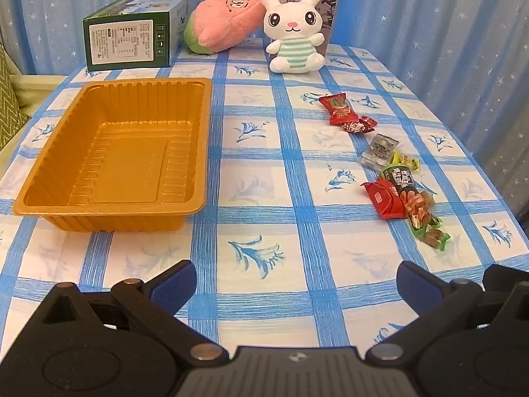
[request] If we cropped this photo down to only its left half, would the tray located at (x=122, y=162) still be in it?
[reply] Yes
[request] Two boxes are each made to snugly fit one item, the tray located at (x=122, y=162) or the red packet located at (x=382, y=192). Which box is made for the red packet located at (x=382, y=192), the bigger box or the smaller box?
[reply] The smaller box
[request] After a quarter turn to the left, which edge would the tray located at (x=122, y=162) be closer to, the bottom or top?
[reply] Bottom
